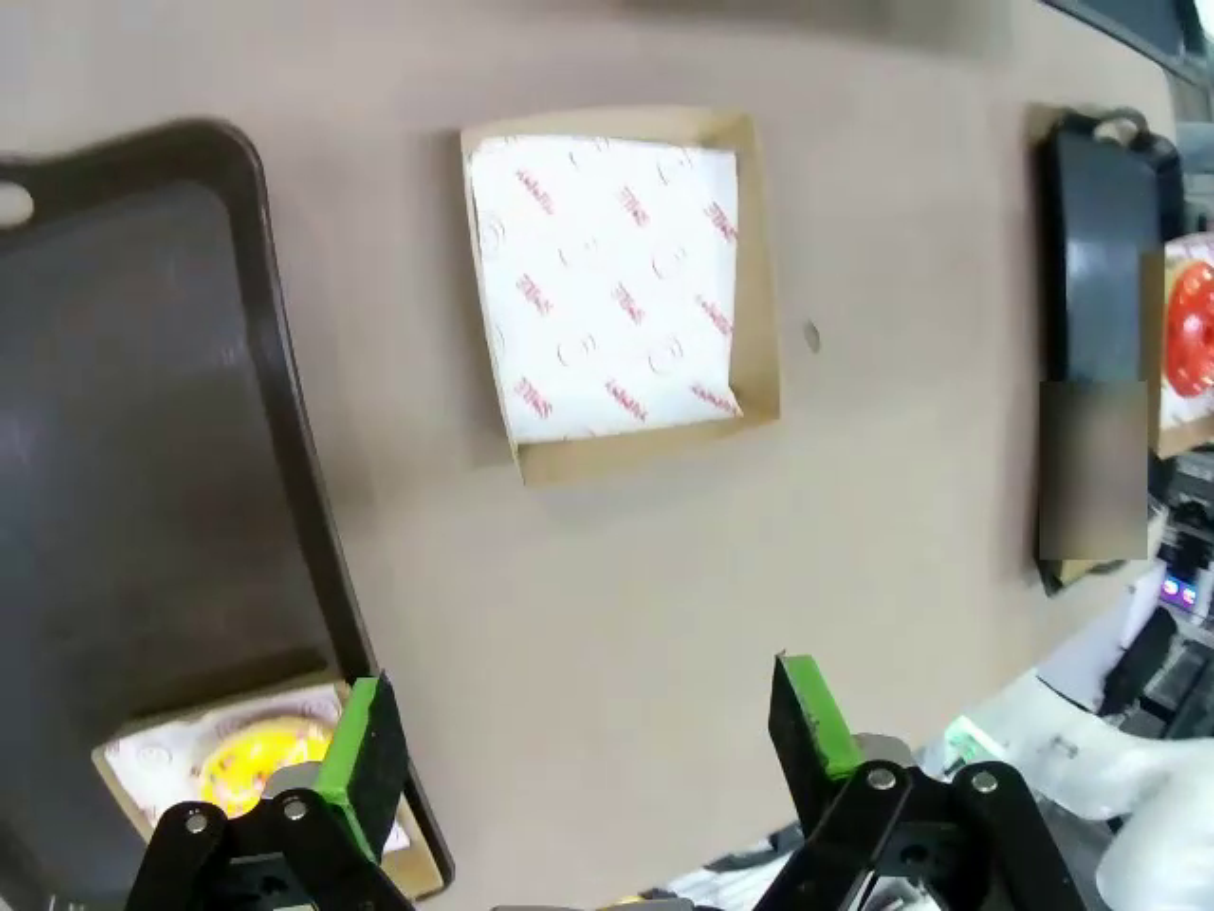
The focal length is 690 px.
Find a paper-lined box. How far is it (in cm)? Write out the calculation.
Location: (676, 188)
Edges: (602, 108), (652, 456)
Apparent span = sqrt((652 - 602)^2 + (456 - 108)^2) = 352 px
Physical span ≈ 15.3 cm
Depth = focal length * physical span / apparent span = 690 * 15.3 / 352 = 30.0 cm
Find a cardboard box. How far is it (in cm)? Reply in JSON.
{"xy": [545, 464], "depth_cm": 29.5}
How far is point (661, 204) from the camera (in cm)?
29.8
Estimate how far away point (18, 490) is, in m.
0.213
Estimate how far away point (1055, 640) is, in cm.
55.8
